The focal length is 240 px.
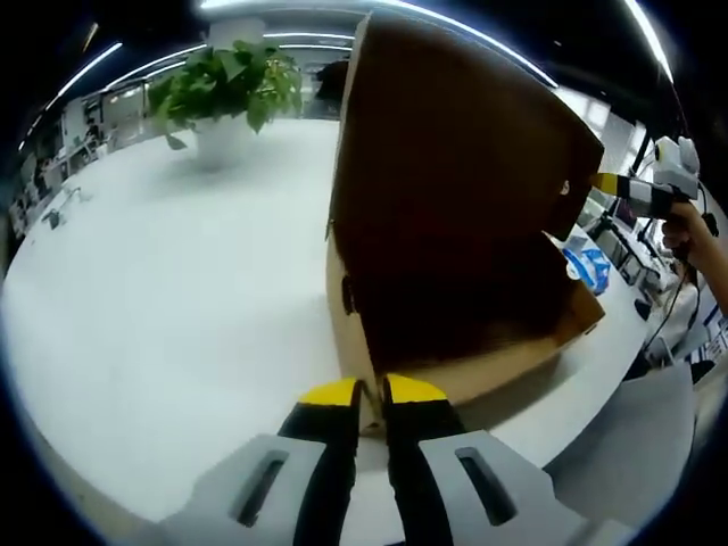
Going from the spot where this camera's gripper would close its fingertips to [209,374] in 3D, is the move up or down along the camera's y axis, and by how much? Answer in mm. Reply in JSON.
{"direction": "down", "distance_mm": 40}

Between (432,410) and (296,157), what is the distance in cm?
57.7

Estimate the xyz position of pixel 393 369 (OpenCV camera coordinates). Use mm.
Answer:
(17, 84, 193)

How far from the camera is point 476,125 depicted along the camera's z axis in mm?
168

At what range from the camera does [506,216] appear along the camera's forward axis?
230 millimetres

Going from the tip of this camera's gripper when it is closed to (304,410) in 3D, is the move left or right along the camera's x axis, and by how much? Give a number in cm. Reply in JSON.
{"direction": "left", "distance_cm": 2.3}

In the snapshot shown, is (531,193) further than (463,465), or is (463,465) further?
(531,193)

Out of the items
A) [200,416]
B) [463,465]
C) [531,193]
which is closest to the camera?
[463,465]

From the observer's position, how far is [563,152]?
0.188 metres

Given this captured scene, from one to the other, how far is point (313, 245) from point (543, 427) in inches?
13.92

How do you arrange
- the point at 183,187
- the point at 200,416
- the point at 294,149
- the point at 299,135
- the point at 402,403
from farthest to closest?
the point at 299,135
the point at 294,149
the point at 183,187
the point at 200,416
the point at 402,403

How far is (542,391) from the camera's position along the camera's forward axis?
0.199 m

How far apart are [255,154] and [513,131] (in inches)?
22.19

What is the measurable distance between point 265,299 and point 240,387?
95mm

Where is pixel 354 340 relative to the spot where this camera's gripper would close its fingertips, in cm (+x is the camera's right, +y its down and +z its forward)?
(-0.8, -1.2, 0.5)

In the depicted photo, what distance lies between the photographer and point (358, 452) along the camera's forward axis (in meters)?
0.146

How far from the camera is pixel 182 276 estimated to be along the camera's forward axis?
0.220m

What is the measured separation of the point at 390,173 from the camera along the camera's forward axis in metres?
0.174

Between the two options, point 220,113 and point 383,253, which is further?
point 220,113

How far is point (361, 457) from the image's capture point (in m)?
0.142

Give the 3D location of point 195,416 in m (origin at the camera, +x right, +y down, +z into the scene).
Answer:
(-0.146, 0.120, 0.129)

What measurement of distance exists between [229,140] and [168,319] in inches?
15.65

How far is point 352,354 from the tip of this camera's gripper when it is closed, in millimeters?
16

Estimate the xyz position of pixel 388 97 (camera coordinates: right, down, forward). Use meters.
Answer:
(0.011, -0.124, 0.140)

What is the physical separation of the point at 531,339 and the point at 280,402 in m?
0.285

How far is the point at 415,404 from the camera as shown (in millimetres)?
81
